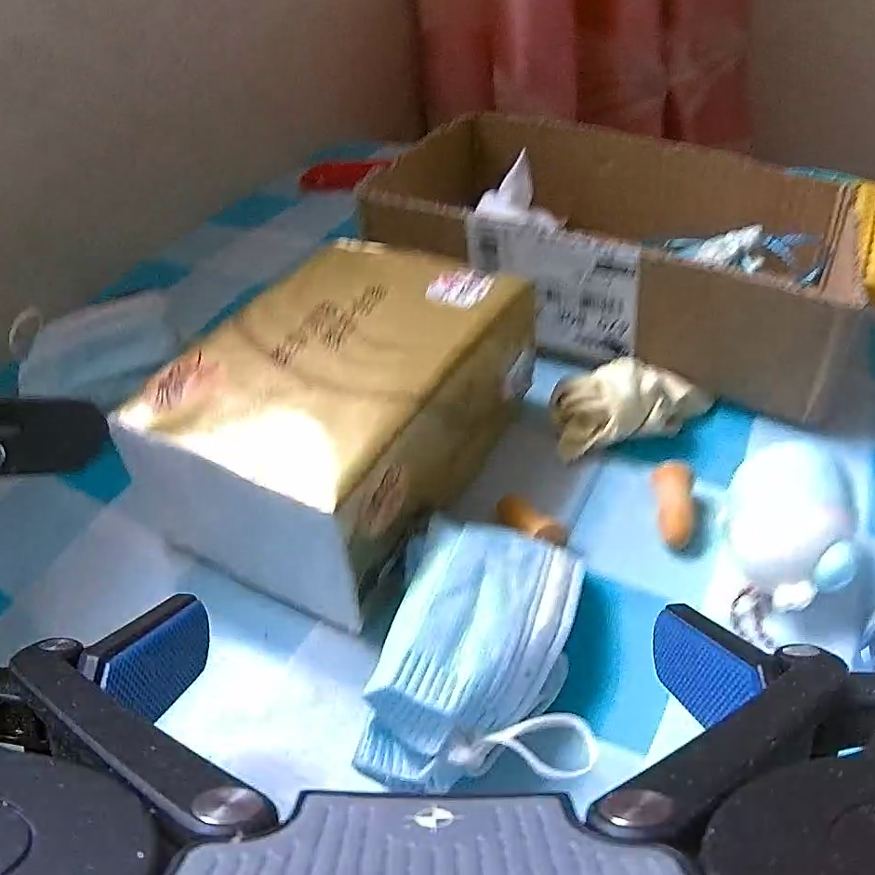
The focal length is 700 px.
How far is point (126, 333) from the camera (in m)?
0.289
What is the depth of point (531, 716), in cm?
18.1
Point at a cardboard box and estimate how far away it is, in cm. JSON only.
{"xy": [764, 342], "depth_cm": 25.3}
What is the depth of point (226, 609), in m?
0.225
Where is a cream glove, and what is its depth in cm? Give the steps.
Position in the image: (625, 397)
Endpoints: (619, 358), (638, 435)
Size in the image = sqrt((638 - 619)**2 + (435 - 358)**2) = 79 px
True size ~ 3.0 cm
Distance from the camera = focal length * true size / size in the image = 700 * 3.0 / 79 = 26.6 cm
